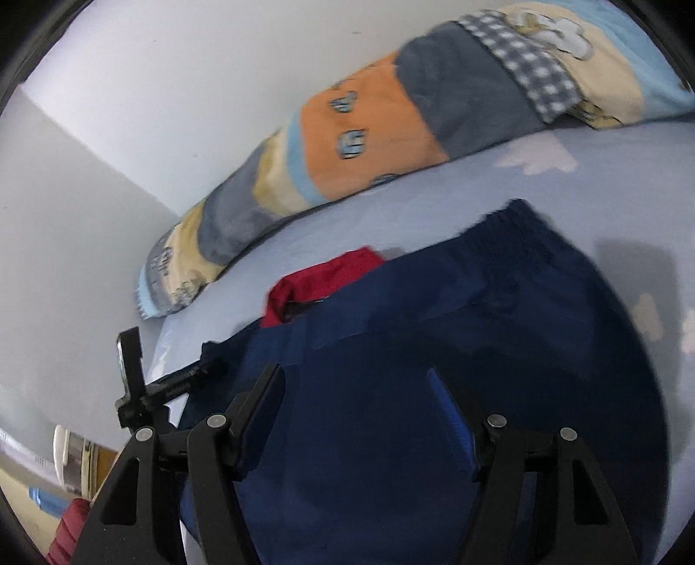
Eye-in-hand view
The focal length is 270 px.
<question>Please estimate how far the spot at pixel [362, 184] lies from the spot at pixel [362, 269]. [centimetres]</question>
<answer>13.6 cm</answer>
<question>The spot at pixel [362, 184] vs the spot at pixel [335, 71], which is nearer the lens?</question>
<answer>the spot at pixel [362, 184]</answer>
<question>What's the 3D distance the spot at pixel [395, 74] to the spot at pixel [335, 71]? [centimetres]</question>
<answer>48.1 cm</answer>
